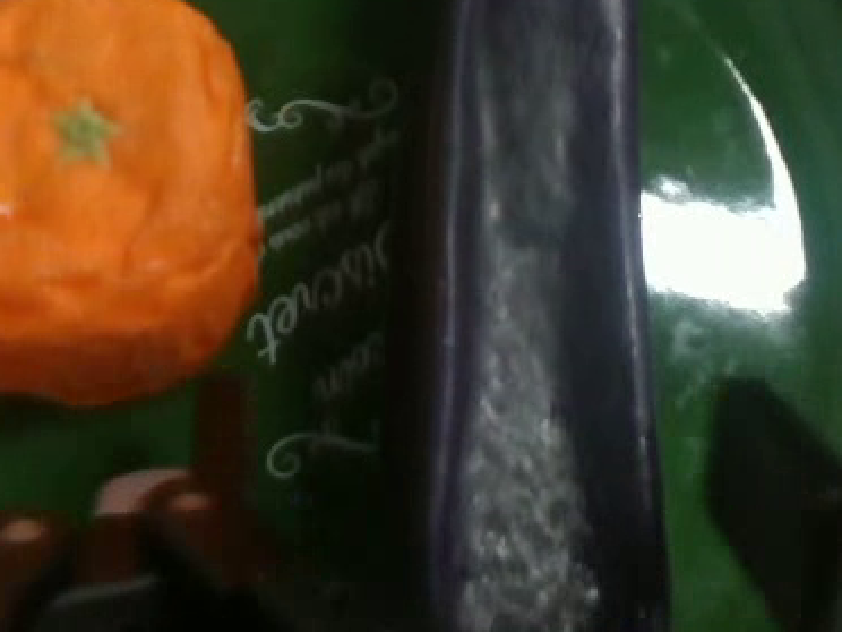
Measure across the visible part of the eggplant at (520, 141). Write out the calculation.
Actual size ~ 3.0 cm
Endpoints: (441, 142), (636, 141)
Apparent size = sqrt((636 - 441)**2 + (142 - 141)**2) = 195 px
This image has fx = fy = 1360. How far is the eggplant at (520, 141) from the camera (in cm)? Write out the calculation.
Depth = focal length * actual size / apparent size = 1360 * 3.0 / 195 = 20.9 cm
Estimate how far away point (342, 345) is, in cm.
22.8
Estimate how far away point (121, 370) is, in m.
0.195
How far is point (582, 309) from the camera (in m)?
0.199
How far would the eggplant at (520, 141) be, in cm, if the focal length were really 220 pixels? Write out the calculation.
Depth = focal length * actual size / apparent size = 220 * 3.0 / 195 = 3.4 cm
